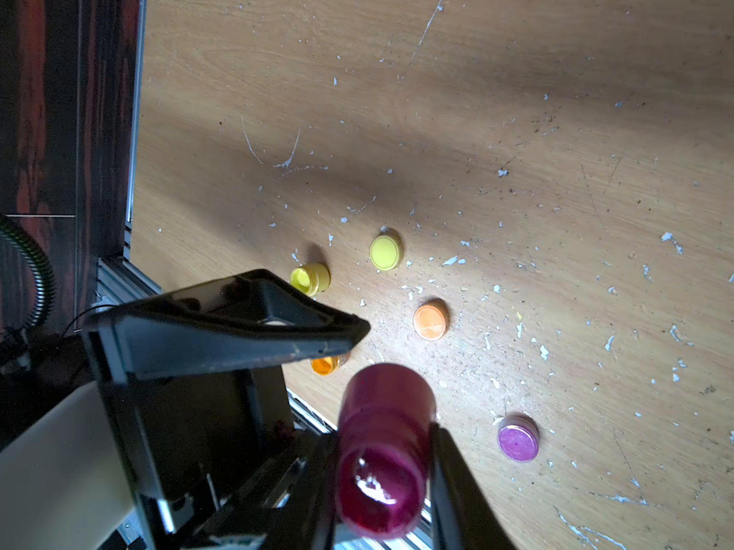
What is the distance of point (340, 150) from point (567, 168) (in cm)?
20.6

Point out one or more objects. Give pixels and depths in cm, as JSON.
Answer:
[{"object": "yellow jar", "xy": [309, 278], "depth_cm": 32.6}]

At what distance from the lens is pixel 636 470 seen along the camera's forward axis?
232 millimetres

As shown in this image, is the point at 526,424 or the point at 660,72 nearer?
the point at 660,72

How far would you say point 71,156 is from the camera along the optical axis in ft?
1.731

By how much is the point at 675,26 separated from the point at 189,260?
0.562 meters

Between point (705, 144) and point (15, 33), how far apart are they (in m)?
0.774

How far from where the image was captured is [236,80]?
38.0 cm

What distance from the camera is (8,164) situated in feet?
1.556

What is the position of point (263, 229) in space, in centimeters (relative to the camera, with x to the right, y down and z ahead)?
(-12.9, -5.3, 39.0)

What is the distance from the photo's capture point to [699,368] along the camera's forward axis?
20.6 centimetres

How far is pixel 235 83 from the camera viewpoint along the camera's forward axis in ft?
1.250

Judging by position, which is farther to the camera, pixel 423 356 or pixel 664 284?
pixel 423 356

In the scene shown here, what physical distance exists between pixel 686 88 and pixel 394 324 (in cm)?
26.8

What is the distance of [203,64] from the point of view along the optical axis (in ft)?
1.323

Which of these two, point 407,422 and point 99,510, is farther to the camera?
point 99,510

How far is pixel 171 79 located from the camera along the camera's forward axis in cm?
44.0

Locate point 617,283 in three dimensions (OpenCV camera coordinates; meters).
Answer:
(0.184, 0.006, 0.222)
